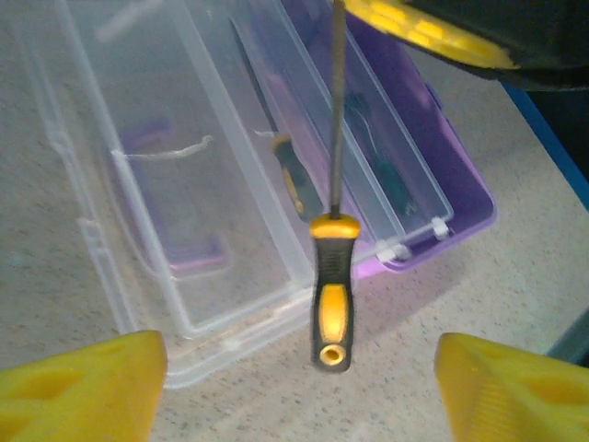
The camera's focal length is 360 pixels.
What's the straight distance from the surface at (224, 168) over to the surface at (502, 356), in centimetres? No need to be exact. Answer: Approx. 27 centimetres
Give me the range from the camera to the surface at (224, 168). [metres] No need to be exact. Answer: Approx. 0.31 metres
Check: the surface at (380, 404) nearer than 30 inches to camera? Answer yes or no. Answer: Yes
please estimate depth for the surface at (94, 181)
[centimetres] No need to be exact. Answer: Approx. 27 centimetres
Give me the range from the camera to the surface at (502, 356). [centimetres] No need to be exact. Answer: Approx. 8 centimetres
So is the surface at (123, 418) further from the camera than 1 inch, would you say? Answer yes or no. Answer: Yes
